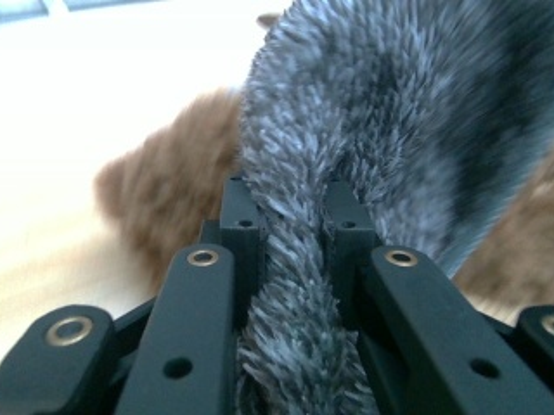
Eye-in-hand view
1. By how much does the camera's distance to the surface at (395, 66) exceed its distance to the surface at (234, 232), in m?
0.021
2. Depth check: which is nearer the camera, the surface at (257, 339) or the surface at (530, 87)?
surface at (257, 339)
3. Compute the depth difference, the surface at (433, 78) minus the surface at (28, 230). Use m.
-0.110
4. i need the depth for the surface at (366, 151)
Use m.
0.112
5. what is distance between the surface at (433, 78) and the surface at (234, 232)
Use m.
0.074
